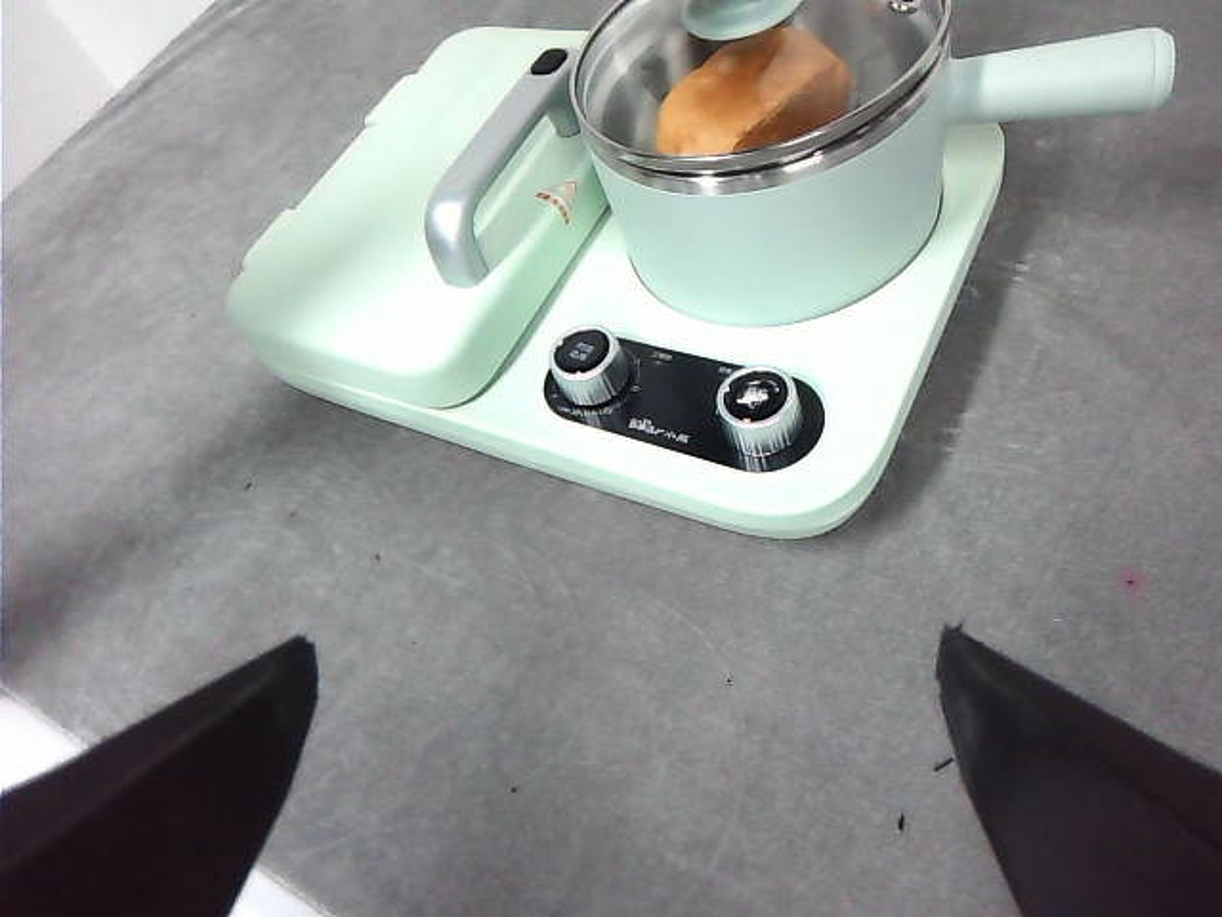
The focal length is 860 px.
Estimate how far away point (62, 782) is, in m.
0.08
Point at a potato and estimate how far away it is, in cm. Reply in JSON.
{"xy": [755, 90], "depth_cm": 35.6}
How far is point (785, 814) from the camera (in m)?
0.33
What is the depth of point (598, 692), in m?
0.38
